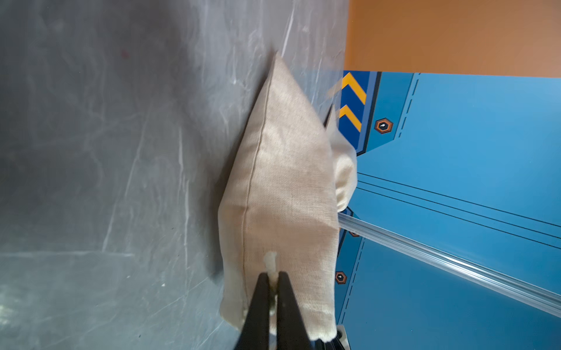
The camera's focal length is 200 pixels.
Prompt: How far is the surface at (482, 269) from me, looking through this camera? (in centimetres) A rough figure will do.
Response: 66

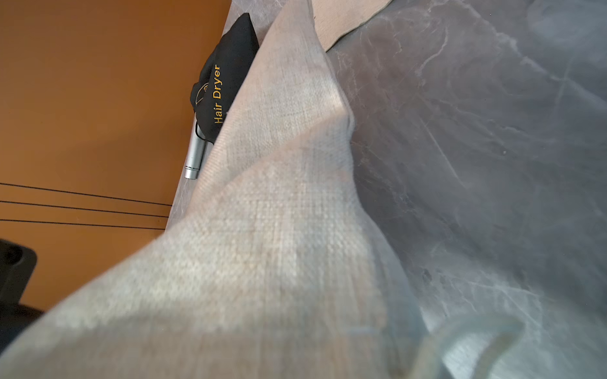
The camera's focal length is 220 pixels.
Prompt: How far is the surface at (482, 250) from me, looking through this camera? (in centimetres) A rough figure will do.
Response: 15

